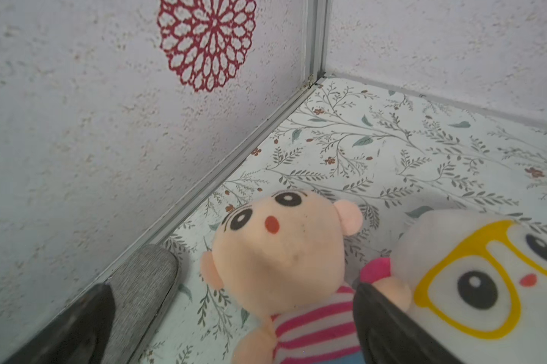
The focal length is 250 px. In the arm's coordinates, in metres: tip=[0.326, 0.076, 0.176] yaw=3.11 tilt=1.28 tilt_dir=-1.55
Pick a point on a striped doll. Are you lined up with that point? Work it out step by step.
Striped doll: pixel (281, 242)
Spot straight below the gripper: (264, 355)
Gap right in the picture ≈ 0.019 m
Gap up in the picture ≈ 0.057 m
Picture right, in the arm's axes = (cos(yaw), sin(yaw)) = (cos(3.11), sin(3.11)) = (-1.000, 0.032)
Picture up, in the arm's axes = (-sin(yaw), cos(yaw)) = (-0.032, -1.000)
Move = gap right · picture right + gap up · picture up = 0.019 · (-1.000, 0.032) + 0.057 · (-0.032, -1.000) = (-0.021, -0.056) m
Target = tip + move = (0.326, 0.076) + (-0.021, -0.056) = (0.305, 0.020) m
Distance to move = √((-0.021)² + (-0.056)²) = 0.060 m
Lined up (within 0.02 m)? 0.060 ≥ 0.02, so no
